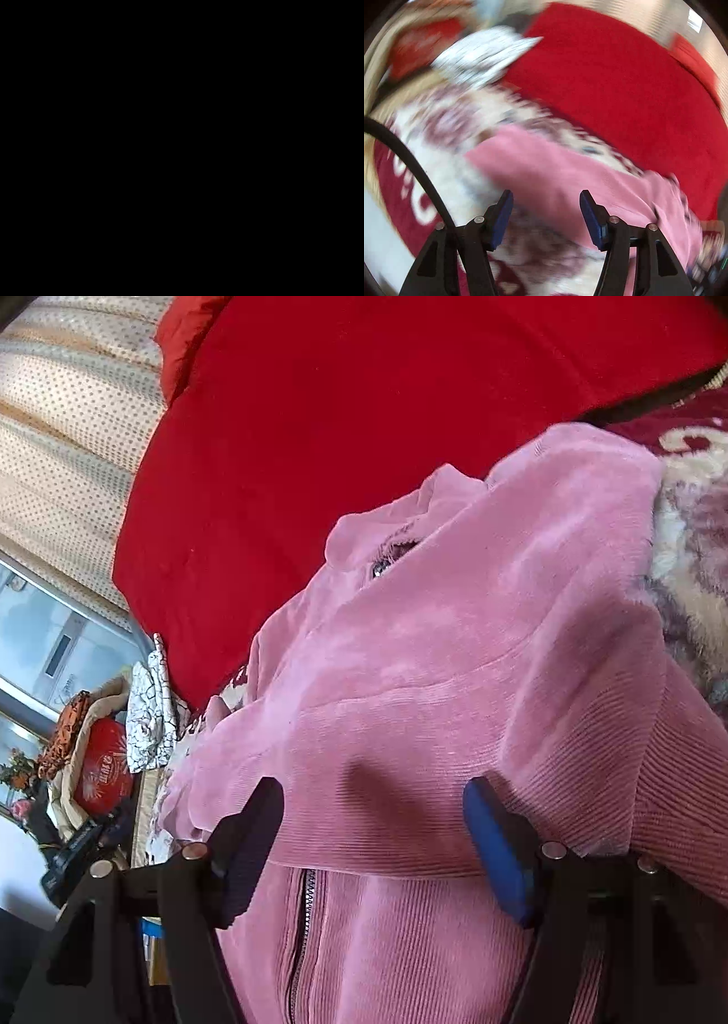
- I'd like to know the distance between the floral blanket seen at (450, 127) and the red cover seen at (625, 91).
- 50.6 cm
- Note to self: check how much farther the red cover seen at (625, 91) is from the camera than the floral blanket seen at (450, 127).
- 15.6 cm
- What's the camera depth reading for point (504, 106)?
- 32.5 cm
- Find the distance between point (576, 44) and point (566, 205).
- 54.0 cm
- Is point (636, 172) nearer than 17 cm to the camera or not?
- No
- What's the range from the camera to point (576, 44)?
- 39.4 cm
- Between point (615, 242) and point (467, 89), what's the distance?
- 44.9 cm
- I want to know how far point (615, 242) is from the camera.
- 5.5 cm
